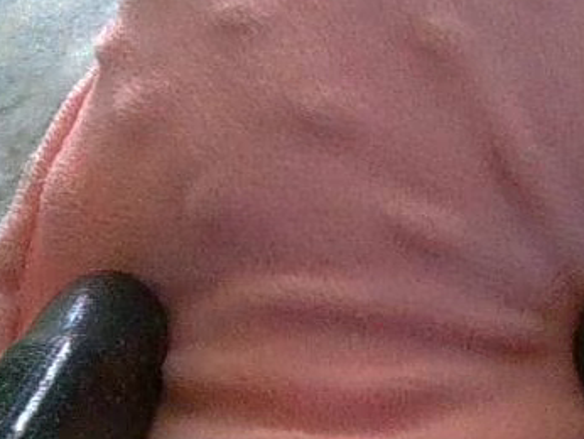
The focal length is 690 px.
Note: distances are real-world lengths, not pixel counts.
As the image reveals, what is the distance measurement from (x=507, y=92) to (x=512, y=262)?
0.023m

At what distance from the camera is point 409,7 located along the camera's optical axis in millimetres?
92

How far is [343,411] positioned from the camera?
8.2 cm

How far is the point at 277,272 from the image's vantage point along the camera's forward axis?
0.091 meters

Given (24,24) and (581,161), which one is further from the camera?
(24,24)

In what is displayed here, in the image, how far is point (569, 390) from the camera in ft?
0.297

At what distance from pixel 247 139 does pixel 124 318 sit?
0.028 metres

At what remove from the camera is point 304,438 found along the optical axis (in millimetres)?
81

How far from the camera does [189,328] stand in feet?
0.310

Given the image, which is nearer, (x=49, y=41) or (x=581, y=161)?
(x=581, y=161)

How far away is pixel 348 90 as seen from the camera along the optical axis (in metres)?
0.089

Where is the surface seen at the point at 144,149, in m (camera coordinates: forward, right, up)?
(0.095, -0.020, 0.009)

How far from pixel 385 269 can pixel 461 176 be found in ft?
0.052

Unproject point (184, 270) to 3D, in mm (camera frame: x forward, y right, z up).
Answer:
(95, -15, -7)

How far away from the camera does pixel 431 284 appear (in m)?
0.090

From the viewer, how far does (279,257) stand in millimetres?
91

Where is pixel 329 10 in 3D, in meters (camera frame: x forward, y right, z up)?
(0.093, 0.005, 0.027)

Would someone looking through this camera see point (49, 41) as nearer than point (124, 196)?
No

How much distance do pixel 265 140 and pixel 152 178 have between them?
0.016 m

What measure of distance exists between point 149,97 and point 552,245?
2.29 inches
